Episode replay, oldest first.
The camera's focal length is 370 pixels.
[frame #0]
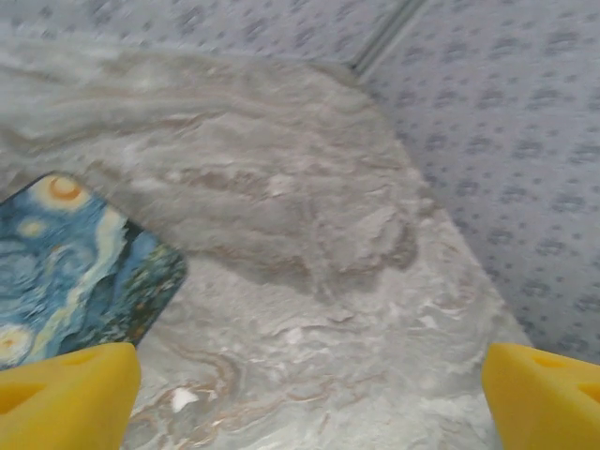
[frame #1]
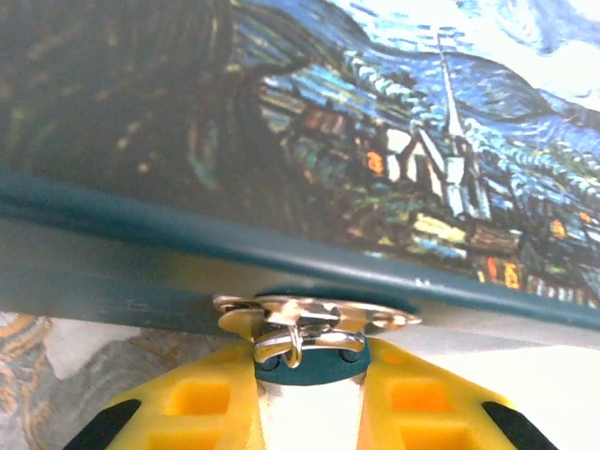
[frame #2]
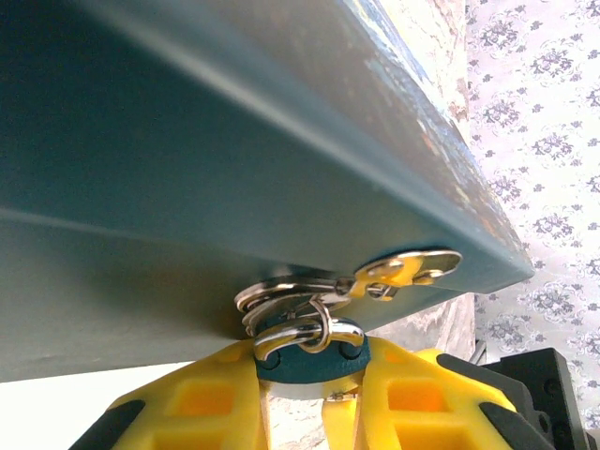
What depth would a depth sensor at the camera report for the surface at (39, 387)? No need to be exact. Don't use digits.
twelve centimetres
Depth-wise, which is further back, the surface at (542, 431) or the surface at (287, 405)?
the surface at (542, 431)
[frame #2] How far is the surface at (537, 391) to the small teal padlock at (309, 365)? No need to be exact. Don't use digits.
thirteen centimetres
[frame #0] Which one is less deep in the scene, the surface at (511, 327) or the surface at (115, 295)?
the surface at (115, 295)
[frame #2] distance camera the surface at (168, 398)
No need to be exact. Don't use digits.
six centimetres
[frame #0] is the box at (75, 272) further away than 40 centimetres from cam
no
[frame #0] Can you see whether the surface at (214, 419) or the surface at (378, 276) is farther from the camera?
the surface at (378, 276)
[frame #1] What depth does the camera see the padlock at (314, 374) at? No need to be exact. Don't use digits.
seven centimetres
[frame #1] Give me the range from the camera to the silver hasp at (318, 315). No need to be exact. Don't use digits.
seven centimetres
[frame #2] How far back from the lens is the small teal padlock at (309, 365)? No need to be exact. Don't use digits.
seven centimetres
